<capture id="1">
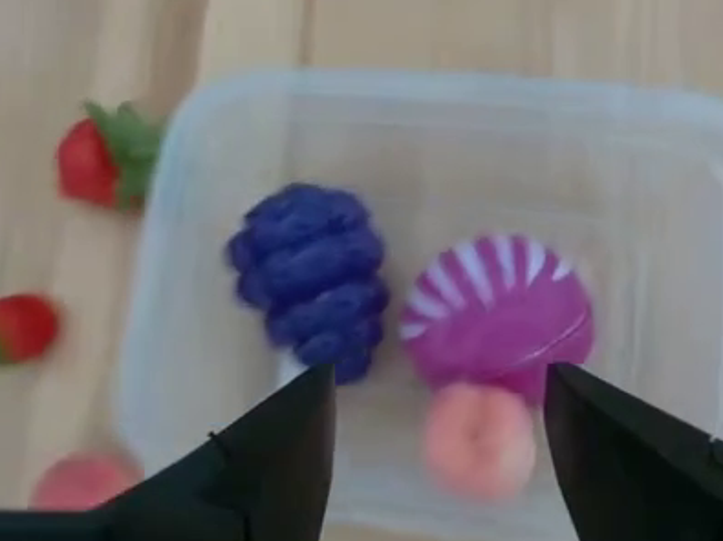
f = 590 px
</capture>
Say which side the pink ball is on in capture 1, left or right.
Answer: Right
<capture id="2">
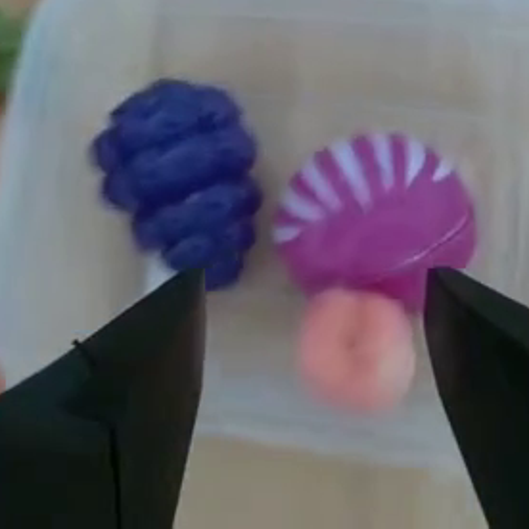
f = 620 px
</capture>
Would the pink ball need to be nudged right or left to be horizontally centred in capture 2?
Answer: Left
